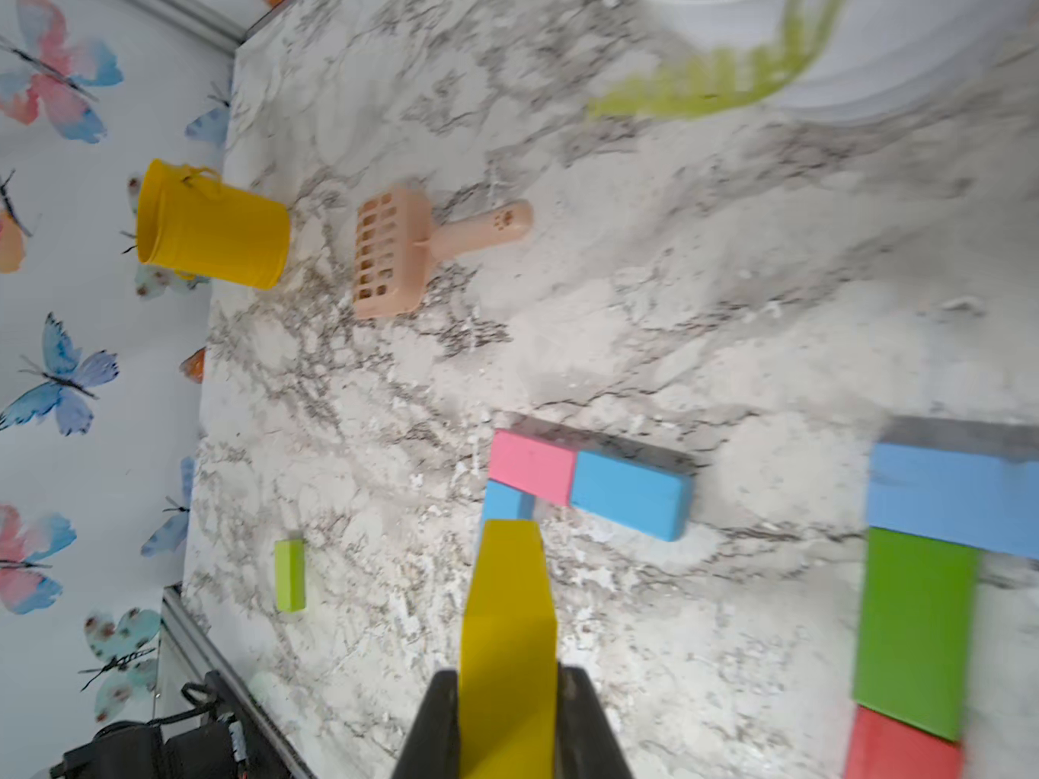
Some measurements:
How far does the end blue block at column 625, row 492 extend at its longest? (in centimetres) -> around 5.8 cm
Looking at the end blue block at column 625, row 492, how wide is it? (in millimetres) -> Approximately 29 mm.
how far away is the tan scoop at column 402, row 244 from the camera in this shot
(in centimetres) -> Roughly 36.9 cm.
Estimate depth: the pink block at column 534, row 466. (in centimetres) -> Close to 28.8 cm.
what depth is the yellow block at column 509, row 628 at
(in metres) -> 0.083 m.
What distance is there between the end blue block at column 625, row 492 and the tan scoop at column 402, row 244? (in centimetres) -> Estimated: 23.0 cm.
